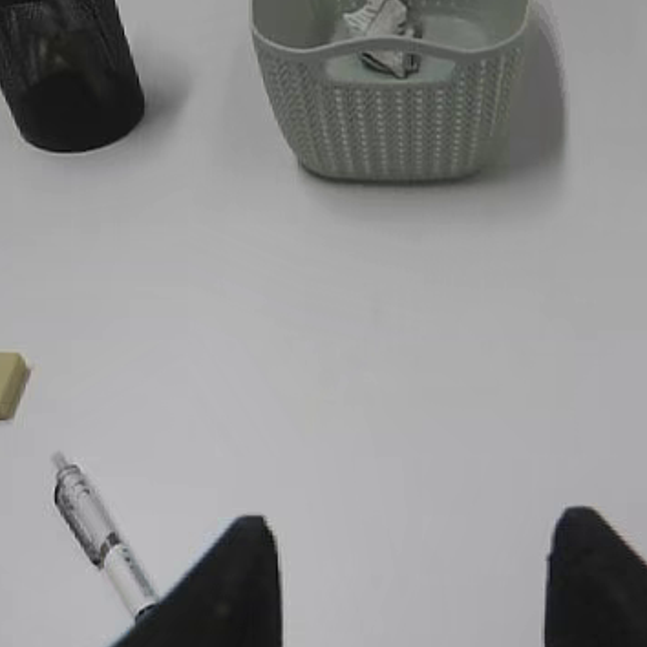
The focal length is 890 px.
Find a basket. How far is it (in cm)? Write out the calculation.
Pixel: (355, 123)
Endpoints: (265, 85), (514, 85)
Apparent size = 514 - 265 = 249 px
True size ≈ 13.2 cm
Distance = focal length * true size / apparent size = 890 * 13.2 / 249 = 47.2 cm
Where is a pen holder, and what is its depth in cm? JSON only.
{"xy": [53, 44], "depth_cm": 49.5}
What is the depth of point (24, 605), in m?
0.364
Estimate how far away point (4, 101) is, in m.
0.569
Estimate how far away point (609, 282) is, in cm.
46.9
